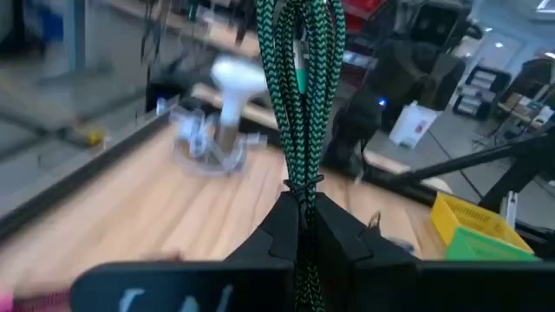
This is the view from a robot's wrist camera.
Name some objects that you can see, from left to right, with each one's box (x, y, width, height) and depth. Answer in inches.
white cable: [170, 109, 96, 67], 19.2 in
yellow plastic basket: [431, 192, 107, 69], 19.6 in
green box: [447, 227, 93, 35], 18.0 in

